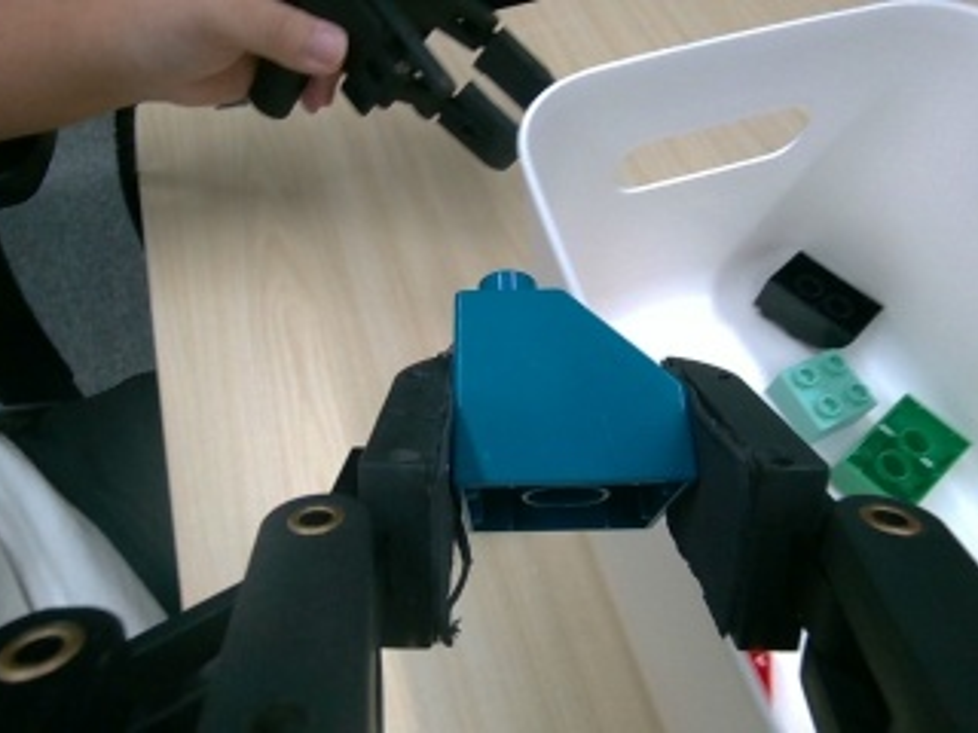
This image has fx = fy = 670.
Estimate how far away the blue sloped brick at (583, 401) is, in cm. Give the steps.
Physical span: about 3.4 cm
Endpoints: (453, 401), (686, 401)
Apparent span = 686 - 453 = 233 px
Distance from the camera = focal length * physical span / apparent span = 670 * 3.4 / 233 = 9.8 cm
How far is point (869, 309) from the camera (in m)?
0.308
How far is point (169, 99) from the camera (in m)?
0.309
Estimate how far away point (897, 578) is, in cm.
6.1
